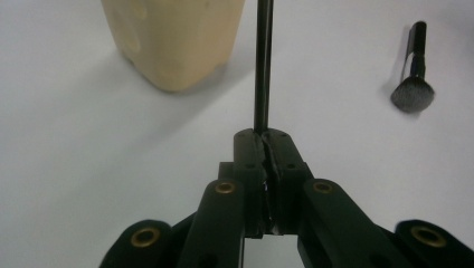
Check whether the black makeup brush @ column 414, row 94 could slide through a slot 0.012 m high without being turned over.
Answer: no
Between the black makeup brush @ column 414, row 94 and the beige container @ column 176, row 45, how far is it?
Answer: around 0.229 m
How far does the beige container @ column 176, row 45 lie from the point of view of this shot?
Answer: around 0.156 m
